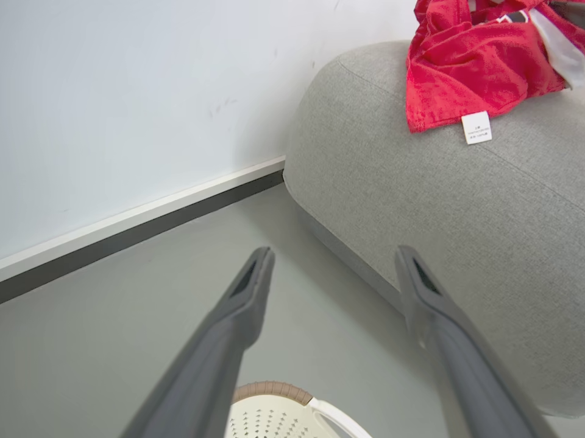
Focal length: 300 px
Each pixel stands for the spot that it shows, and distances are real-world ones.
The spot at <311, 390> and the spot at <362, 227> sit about 24.0 centimeters from each other.
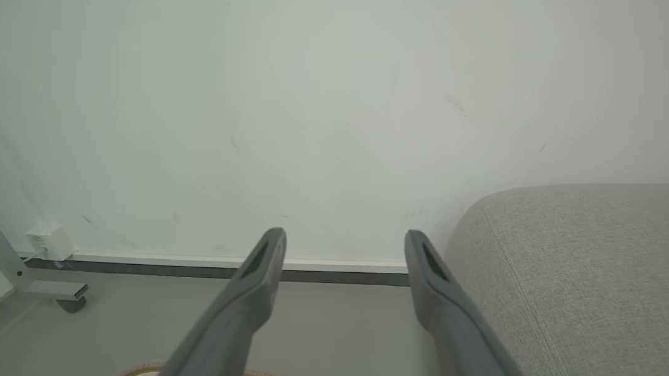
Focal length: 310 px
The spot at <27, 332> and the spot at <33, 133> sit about 48.3 centimeters from each other.
